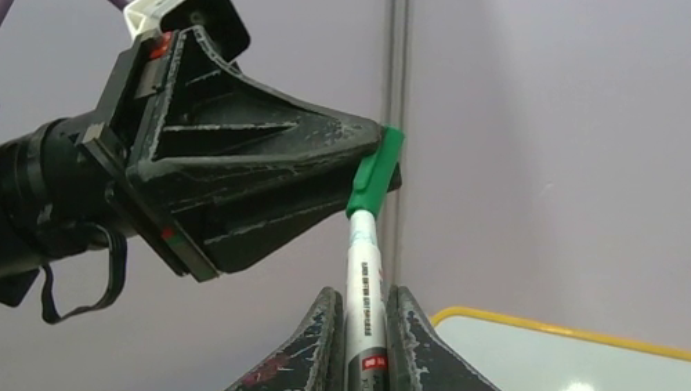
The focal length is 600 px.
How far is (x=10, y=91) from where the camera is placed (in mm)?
581

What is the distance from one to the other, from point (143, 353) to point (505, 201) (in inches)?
20.26

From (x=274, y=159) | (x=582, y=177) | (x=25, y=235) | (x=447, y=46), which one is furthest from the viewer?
(x=447, y=46)

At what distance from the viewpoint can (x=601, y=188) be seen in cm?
73.5

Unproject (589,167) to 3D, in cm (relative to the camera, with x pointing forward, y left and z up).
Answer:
(74.3, -31.1, 3.5)

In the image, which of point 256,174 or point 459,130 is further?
point 459,130

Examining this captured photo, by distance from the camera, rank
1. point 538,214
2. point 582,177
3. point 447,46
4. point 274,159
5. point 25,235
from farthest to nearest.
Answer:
point 447,46
point 538,214
point 582,177
point 25,235
point 274,159

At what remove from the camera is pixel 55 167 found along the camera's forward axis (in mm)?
245

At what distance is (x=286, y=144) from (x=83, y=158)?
0.266 ft

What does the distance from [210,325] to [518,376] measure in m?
0.490

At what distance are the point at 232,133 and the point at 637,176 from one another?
620 millimetres

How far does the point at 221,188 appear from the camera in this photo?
0.711ft

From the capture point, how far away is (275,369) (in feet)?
0.303

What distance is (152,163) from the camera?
0.216 metres

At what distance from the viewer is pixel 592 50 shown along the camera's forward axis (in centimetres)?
72.0

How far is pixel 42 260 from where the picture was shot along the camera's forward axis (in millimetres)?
266

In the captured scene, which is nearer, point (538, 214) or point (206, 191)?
point (206, 191)

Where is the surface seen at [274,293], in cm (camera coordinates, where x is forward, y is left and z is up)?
(85.3, 10.0, -14.0)

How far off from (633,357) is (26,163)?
1.192ft

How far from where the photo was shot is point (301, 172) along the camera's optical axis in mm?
212

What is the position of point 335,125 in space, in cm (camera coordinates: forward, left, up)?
(21.2, 0.3, 2.5)

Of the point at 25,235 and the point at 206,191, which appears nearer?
the point at 206,191

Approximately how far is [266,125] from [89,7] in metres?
0.479
